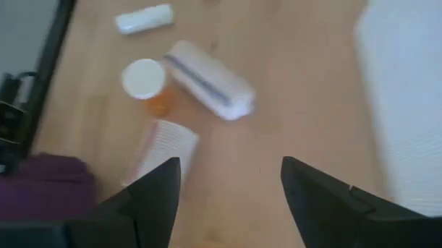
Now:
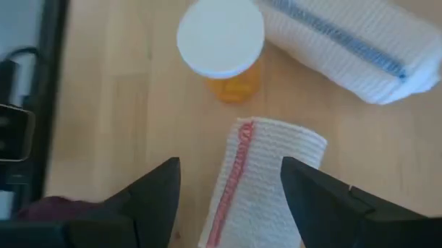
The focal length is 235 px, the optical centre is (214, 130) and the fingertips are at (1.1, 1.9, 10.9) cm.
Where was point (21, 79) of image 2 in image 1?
[23, 92]
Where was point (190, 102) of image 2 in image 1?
[132, 112]
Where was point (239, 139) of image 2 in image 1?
[150, 130]
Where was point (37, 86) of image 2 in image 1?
[33, 97]
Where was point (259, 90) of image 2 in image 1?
[172, 109]
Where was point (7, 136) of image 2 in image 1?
[9, 125]
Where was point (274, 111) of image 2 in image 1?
[178, 120]
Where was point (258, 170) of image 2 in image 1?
[158, 145]
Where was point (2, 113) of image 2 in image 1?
[10, 110]
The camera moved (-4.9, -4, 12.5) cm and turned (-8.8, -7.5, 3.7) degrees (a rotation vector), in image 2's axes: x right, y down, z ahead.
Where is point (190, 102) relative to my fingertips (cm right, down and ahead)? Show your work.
In image 1: (132, 112)
Lens distortion: small
With the camera's turn undone = (132, 112) rotated by (8.8, 7.5, -3.7) degrees = (162, 81)
Disparity in x = 162 - 190 = -28 px
Pixels from centre = 162 - 214 = -52 px
Depth = (focal length * move right - pixels from centre * move ahead) / disparity = (235 * (-4.9) - (-52) * 12.5) / (-28) = (-1151.5 - (-650)) / (-28) = -501.5 / (-28) = 17.9 cm
Right of the camera = (x - centre x) * depth / focal length = (190 - 214) * 17.9 / 235 = -1.8 cm
Down from the camera = (y - centre y) * depth / focal length = (102 - 130) * 17.9 / 235 = -2.1 cm
From the fingertips = (right, down, depth) - fingertips = (-1.8, -2.1, 17.9) - (1.1, 1.9, 10.9) = (-2.9, -4.0, 7.0) cm
Between the fingers? no
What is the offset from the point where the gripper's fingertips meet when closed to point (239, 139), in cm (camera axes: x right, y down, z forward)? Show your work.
In image 1: (150, 130)
Lens distortion: small
With the camera's turn undone = (150, 130) rotated by (8.8, 7.5, -3.7) degrees = (181, 97)
Disparity in x = 181 - 239 = -58 px
Pixels from centre = 181 - 214 = -33 px
Depth = (focal length * move right - pixels from centre * move ahead) / disparity = (235 * (-4.9) - (-33) * 12.5) / (-58) = (-1151.5 - (-412.5)) / (-58) = -739 / (-58) = 12.7 cm
Right of the camera = (x - centre x) * depth / focal length = (239 - 214) * 12.7 / 235 = 1.4 cm
Down from the camera = (y - centre y) * depth / focal length = (139 - 130) * 12.7 / 235 = 0.5 cm
From the fingertips = (right, down, depth) - fingertips = (1.4, 0.5, 12.7) - (1.1, 1.9, 10.9) = (0.3, -1.4, 1.8) cm
Between the fingers? no
